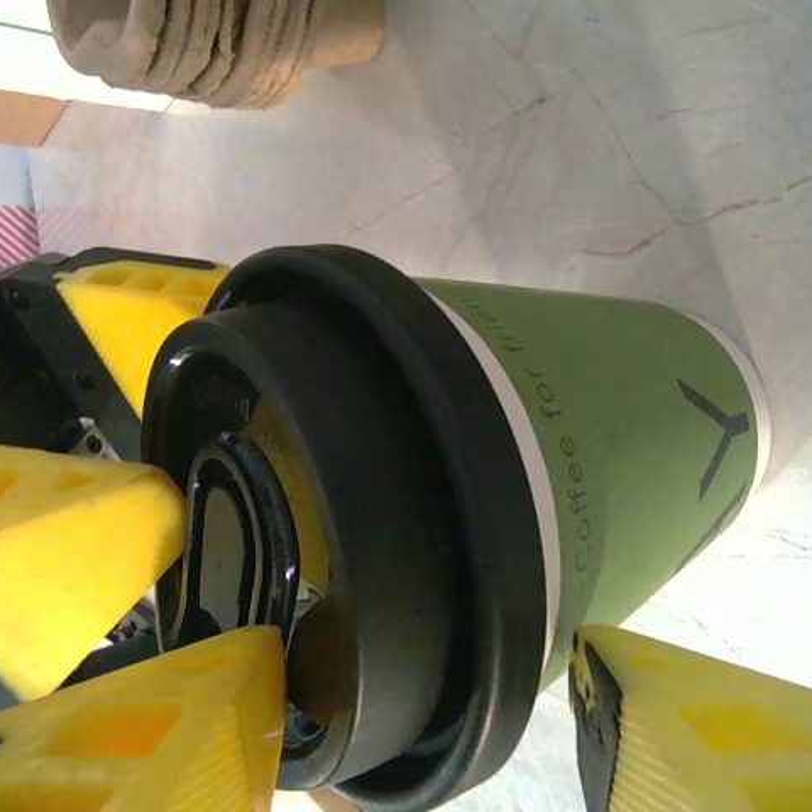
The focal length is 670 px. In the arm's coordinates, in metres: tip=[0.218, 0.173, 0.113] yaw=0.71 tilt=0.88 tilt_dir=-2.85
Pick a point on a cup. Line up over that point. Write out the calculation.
Cup: pixel (611, 440)
Going straight down, the gripper lands at: (427, 659)
Error right in the image ≈ 0.011 m
Error up in the image ≈ 0.029 m
Image right, in the arm's axes = (cos(yaw), sin(yaw)) = (cos(0.71), sin(0.71)) = (0.758, 0.652)
Image up, in the arm's axes = (-sin(yaw), cos(yaw)) = (-0.652, 0.758)
Move = error right × image right + error up × image up = 0.011 × (0.758, 0.652) + 0.029 × (-0.652, 0.758) = (-0.011, 0.029) m
Goal = tip + move = (0.218, 0.173) + (-0.011, 0.029) = (0.207, 0.202) m
Distance to move = √((-0.011)² + 0.029²) = 0.031 m
Lined up already (within 0.02 m)? 0.031 ≥ 0.02, so no
